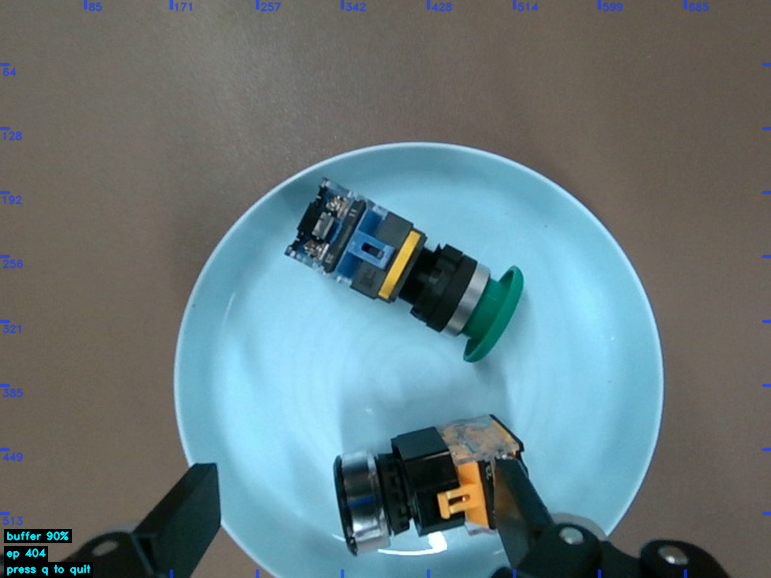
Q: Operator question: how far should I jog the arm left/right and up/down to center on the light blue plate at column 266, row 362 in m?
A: Just 0.040 m to the left and 0.031 m up.
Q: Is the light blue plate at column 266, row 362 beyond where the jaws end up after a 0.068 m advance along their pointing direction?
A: no
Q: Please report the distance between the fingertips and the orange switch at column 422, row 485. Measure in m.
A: 0.023 m, roughly.
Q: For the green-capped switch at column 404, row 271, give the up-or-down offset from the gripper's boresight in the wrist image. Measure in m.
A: Go 0.070 m up.
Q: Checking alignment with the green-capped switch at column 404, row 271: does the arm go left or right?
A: The green-capped switch at column 404, row 271? right.
